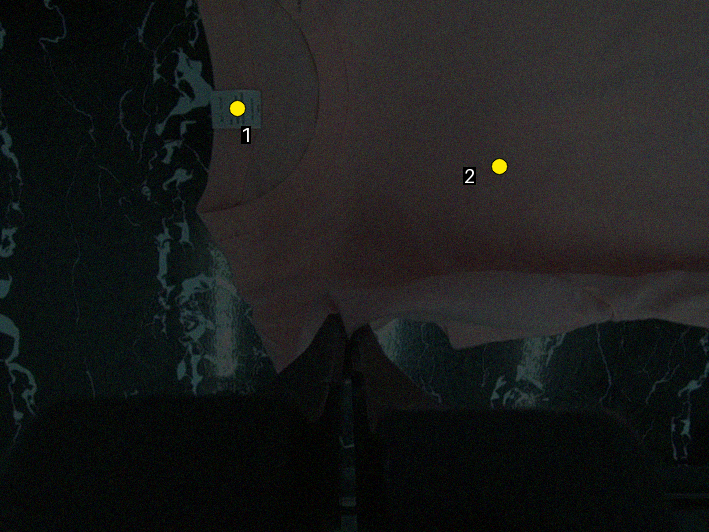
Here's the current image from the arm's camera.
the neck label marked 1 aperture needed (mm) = 34
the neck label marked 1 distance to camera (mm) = 292
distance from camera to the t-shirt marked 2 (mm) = 319
